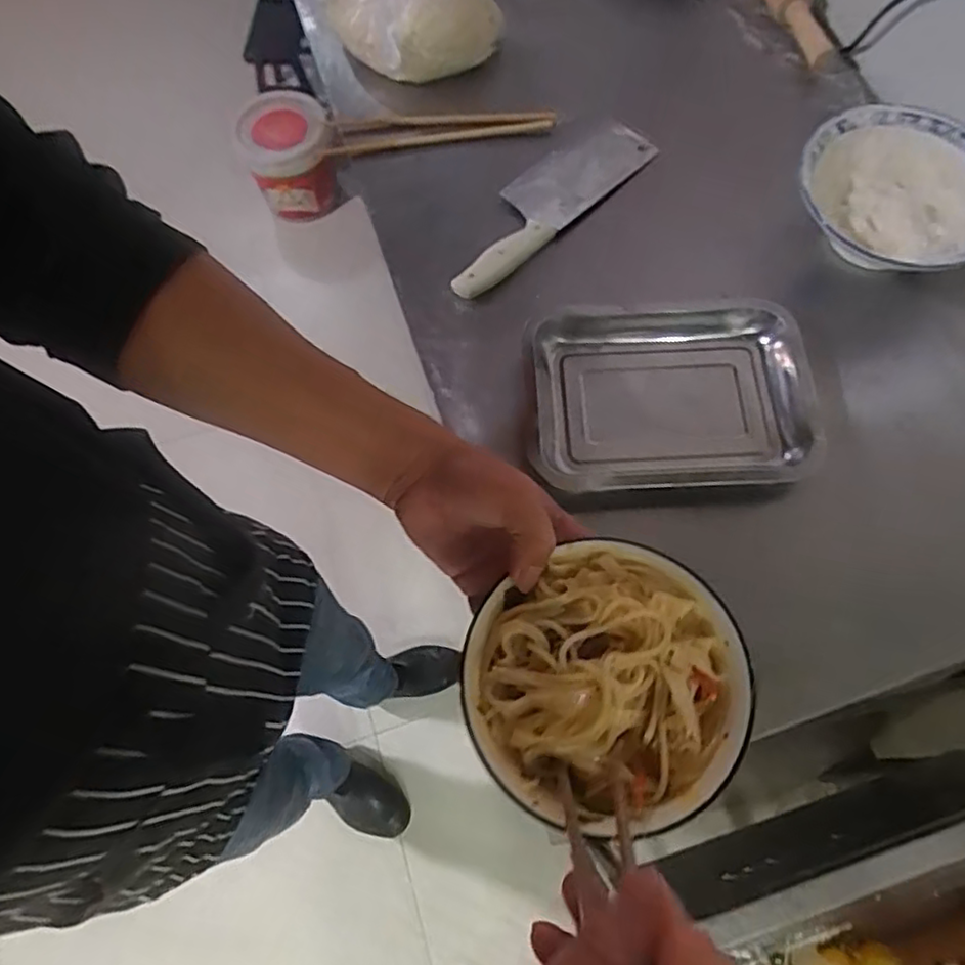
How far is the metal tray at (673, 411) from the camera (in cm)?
61.2
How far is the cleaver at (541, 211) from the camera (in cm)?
69.3
